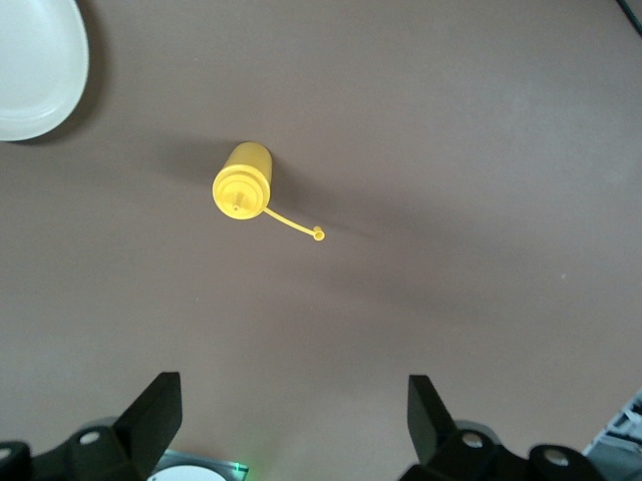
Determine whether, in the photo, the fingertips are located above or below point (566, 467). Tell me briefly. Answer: In the photo, the fingertips are above point (566, 467).
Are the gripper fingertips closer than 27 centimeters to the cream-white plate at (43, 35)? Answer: No
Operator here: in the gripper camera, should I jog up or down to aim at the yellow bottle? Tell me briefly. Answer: It's up.
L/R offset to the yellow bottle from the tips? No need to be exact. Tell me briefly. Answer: 5 centimeters left, more or less.
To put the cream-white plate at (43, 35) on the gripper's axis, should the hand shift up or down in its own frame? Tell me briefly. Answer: Move up.
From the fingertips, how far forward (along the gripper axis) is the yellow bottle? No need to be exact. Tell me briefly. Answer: Approximately 16 centimeters.
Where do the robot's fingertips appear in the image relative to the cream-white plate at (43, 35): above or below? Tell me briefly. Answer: In the image, the robot's fingertips are below the cream-white plate at (43, 35).
